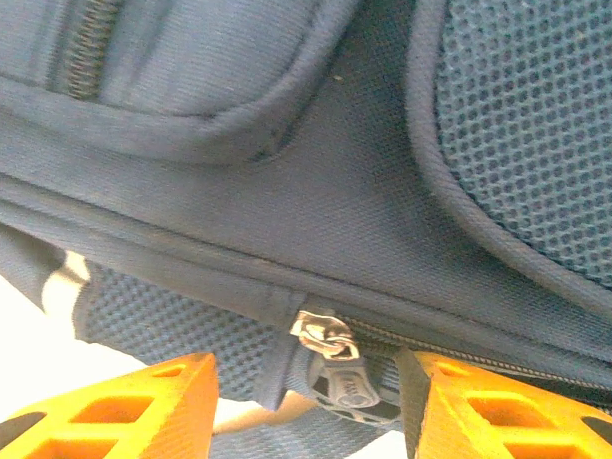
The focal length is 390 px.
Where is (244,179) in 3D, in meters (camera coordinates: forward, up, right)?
(0.108, 0.014, -0.017)

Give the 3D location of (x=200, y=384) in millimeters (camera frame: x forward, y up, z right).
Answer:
(82, -32, -22)

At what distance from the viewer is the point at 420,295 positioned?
103 mm

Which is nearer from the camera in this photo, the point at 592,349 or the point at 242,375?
the point at 592,349

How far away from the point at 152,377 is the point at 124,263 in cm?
4.6

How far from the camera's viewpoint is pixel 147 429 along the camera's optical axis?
6.0 centimetres

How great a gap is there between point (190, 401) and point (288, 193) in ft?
0.183

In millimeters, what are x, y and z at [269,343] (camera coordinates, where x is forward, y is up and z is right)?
(119, -35, -11)

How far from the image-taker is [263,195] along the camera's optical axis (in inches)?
4.24

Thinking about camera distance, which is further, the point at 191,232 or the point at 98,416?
the point at 191,232

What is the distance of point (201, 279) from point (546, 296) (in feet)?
0.296

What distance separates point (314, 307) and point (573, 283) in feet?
0.200

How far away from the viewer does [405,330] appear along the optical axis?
0.345ft

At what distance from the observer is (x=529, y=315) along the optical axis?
99 millimetres

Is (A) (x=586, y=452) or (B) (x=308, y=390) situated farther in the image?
(B) (x=308, y=390)

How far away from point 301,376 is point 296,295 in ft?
0.095

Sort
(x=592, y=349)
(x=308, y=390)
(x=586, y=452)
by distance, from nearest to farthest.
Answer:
1. (x=586, y=452)
2. (x=592, y=349)
3. (x=308, y=390)

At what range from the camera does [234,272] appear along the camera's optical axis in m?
0.108

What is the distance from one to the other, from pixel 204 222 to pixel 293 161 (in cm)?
2.9

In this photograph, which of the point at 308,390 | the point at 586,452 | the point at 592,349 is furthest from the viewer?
the point at 308,390

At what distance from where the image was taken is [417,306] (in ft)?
0.338

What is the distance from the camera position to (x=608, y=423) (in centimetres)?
6.1

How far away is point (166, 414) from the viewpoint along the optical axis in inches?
2.54
